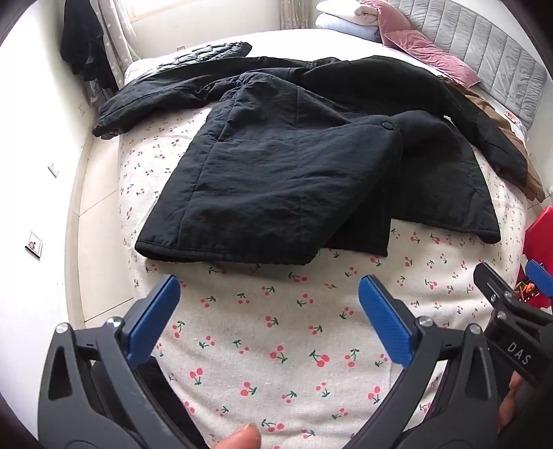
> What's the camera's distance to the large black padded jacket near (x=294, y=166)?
In camera coordinates, the large black padded jacket near (x=294, y=166) has a depth of 0.227 meters.
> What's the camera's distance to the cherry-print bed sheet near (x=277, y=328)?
In camera coordinates, the cherry-print bed sheet near (x=277, y=328) has a depth of 0.171 meters.
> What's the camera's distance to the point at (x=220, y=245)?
In camera coordinates, the point at (x=220, y=245) has a depth of 0.179 meters.
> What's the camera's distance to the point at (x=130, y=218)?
In camera coordinates, the point at (x=130, y=218) has a depth of 0.246 meters.
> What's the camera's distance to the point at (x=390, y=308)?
In camera coordinates, the point at (x=390, y=308) has a depth of 0.078 meters.
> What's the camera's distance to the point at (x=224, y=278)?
In camera coordinates, the point at (x=224, y=278) has a depth of 0.197 meters.
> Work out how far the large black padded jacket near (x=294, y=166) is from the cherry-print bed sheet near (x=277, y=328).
Measured point to point, the large black padded jacket near (x=294, y=166) and the cherry-print bed sheet near (x=277, y=328) are 0.166 meters apart.
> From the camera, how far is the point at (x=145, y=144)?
Looking through the camera, the point at (x=145, y=144) is about 0.333 meters away.
